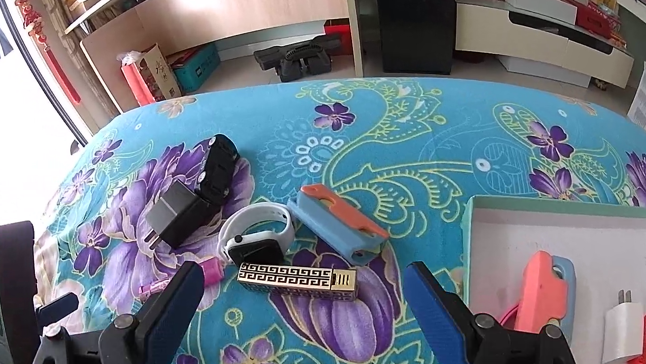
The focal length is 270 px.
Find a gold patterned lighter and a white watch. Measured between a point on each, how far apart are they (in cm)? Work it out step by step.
Gold patterned lighter: at (299, 279), depth ≈ 17.1 cm
White watch: at (258, 236), depth ≈ 18.3 cm
Offset across the image ≈ 3.8 cm
Depth offset = 18.3 - 17.1 = 1.2 cm
Straight-line distance = √(offset across the image² + depth offset²) = √(3.8² + 1.2²) = 4.0 cm
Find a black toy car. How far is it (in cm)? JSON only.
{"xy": [218, 169], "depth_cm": 25.0}
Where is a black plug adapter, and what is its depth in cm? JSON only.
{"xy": [178, 218], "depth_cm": 21.8}
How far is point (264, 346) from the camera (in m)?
0.16
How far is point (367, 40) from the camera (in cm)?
124.7
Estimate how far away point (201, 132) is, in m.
0.33
